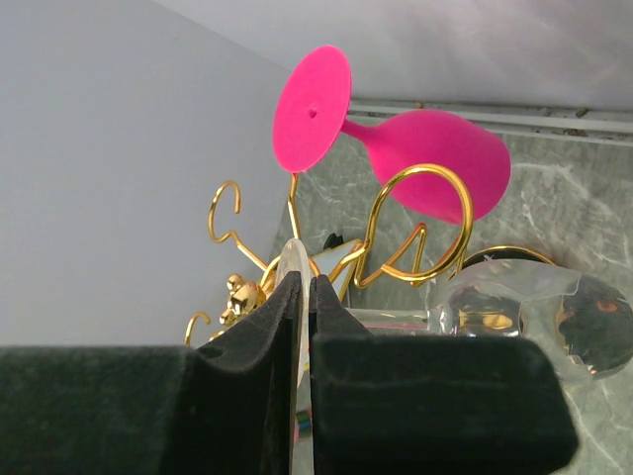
depth to point (95, 115) = 0.545 m.
depth to point (592, 413) = 0.348 m.
depth to point (113, 384) = 0.032 m.
